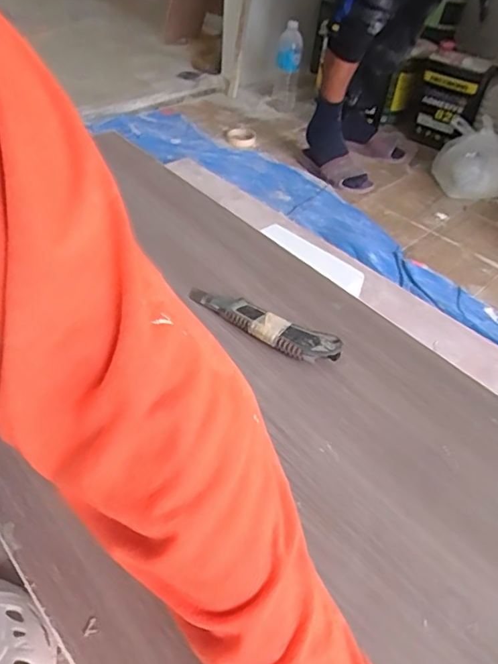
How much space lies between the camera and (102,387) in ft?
0.645

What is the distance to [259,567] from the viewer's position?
210 millimetres

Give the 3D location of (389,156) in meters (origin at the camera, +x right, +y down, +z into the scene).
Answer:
(0.415, -0.514, 1.573)

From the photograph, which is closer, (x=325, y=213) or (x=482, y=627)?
(x=482, y=627)

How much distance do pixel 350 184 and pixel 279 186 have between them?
0.191 metres

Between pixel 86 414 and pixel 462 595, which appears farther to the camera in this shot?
pixel 462 595

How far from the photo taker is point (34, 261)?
18.2 centimetres

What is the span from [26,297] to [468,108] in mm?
1668

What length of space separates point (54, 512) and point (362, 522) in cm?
21.8

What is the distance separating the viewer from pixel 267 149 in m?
1.609

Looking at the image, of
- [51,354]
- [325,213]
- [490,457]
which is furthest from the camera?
[325,213]

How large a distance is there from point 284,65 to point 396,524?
1.741 metres

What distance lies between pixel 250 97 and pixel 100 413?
1871 millimetres

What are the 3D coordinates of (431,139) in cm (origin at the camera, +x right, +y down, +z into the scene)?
(56.3, -58.8, 164.6)

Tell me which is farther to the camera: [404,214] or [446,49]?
[446,49]

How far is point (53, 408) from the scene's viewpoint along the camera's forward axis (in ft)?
0.663

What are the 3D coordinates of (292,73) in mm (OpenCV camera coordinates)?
(146, -872, 1820)

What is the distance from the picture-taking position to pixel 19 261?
0.179 m

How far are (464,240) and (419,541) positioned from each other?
108.4 centimetres

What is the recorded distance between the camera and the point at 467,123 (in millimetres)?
1461

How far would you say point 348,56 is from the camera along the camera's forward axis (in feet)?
4.372

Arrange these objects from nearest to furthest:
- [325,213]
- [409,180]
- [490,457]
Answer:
[490,457]
[325,213]
[409,180]

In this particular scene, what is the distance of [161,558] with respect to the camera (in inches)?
8.11
